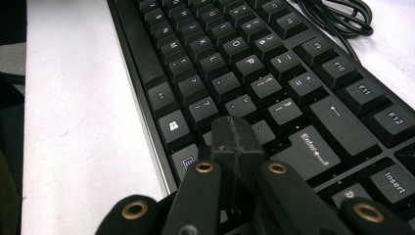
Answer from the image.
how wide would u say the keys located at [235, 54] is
0.7 inches
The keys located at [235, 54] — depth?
5.4 inches
